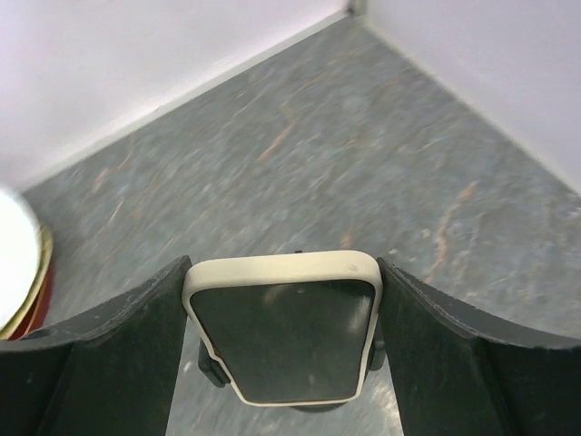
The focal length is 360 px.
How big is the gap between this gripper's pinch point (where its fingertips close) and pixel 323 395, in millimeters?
88

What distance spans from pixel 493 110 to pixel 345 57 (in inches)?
9.33

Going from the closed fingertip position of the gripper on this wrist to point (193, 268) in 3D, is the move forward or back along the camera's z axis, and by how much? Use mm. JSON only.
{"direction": "back", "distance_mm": 19}

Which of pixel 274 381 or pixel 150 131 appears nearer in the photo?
pixel 274 381

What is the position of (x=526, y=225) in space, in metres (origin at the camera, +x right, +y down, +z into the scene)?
(0.284, 0.008, 0.422)

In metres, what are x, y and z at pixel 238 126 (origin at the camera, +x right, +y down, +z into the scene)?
(-0.075, -0.137, 0.529)

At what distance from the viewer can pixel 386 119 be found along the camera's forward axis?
510mm

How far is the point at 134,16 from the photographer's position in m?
0.459

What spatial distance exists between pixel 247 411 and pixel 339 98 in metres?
0.433

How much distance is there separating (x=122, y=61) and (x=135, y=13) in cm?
6.8

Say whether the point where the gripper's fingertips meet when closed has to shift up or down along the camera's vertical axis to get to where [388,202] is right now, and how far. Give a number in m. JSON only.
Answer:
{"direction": "up", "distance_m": 0.042}

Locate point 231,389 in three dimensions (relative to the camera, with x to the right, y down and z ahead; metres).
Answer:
(-0.061, 0.180, 0.373)

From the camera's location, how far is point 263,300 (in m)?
0.127

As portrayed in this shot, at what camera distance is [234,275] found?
12.1cm

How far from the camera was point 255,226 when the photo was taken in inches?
17.86

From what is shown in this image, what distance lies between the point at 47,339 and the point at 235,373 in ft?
0.379

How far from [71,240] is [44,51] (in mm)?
237

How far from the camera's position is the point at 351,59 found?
0.569 m

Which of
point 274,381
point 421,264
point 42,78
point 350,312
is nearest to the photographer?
point 350,312

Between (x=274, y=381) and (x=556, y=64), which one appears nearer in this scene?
(x=274, y=381)

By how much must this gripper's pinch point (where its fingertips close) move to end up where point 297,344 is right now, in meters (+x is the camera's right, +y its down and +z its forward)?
(0.005, 0.033, 0.002)

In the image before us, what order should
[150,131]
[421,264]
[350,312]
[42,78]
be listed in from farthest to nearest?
[150,131] > [42,78] > [421,264] > [350,312]

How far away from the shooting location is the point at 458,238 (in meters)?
0.423

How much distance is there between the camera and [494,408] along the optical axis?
6.5cm

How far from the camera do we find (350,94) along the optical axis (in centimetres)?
53.6

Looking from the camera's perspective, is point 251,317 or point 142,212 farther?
point 142,212

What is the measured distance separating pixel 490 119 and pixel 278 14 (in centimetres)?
36.8
